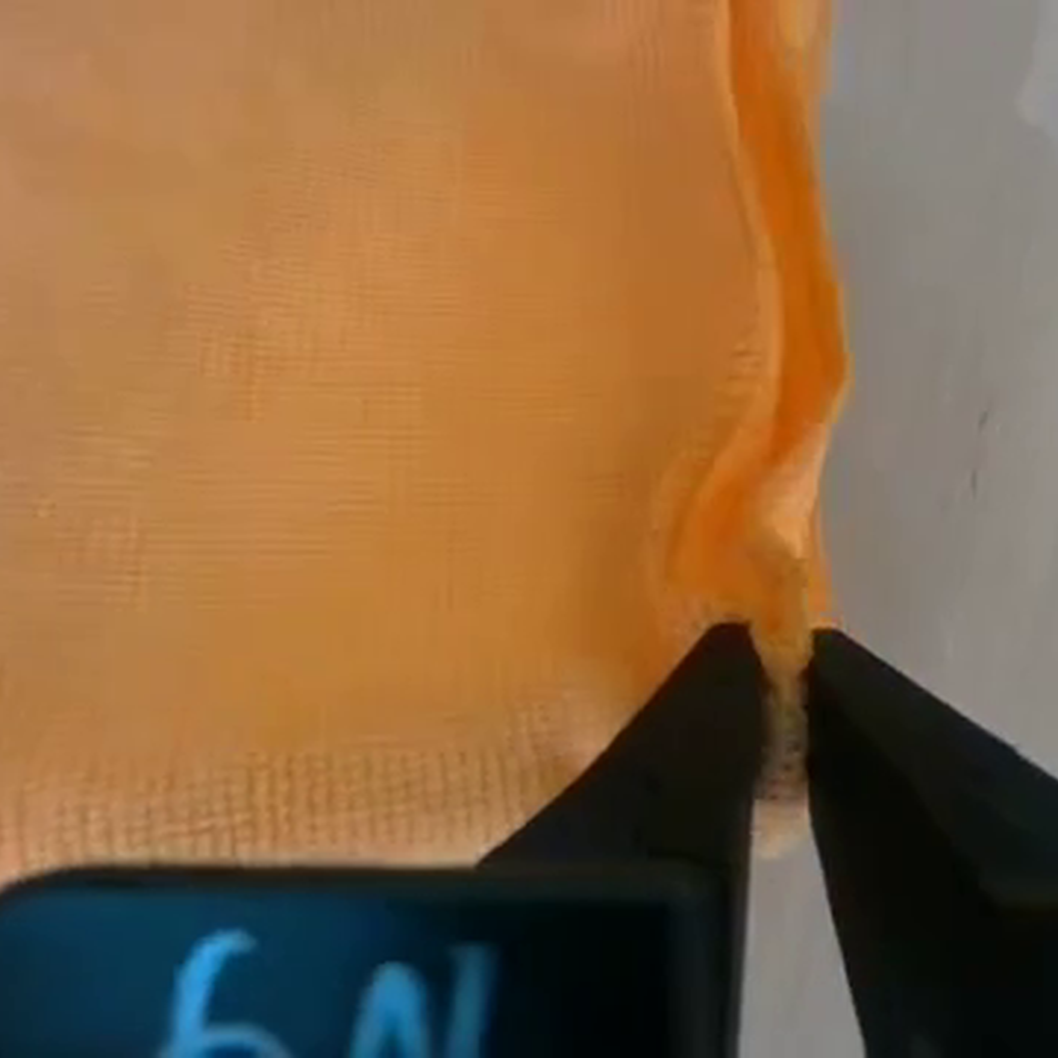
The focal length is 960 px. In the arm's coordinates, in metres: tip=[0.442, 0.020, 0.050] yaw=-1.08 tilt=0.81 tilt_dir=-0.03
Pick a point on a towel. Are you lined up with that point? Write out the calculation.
Towel: pixel (286, 386)
Where the gripper would land if lowered vertically: (573, 739)
Error right in the picture ~ -0.051 m
Error up in the picture ~ 0.050 m
Picture right, in the arm's axes = (cos(yaw), sin(yaw)) = (cos(-1.08), sin(-1.08)) = (0.471, -0.882)
Picture up, in the arm's axes = (-sin(yaw), cos(yaw)) = (0.882, 0.471)
Move = error right * picture right + error up * picture up = -0.051 * (0.471, -0.882) + 0.050 * (0.882, 0.471) = (0.020, 0.069) m
Target = tip + move = (0.442, 0.020) + (0.020, 0.069) = (0.462, 0.089) m
Length of the move = sqrt(0.020**2 + 0.069**2) = 0.072 m
Lined up (within 0.02 m)? 0.072 >= 0.02, so no
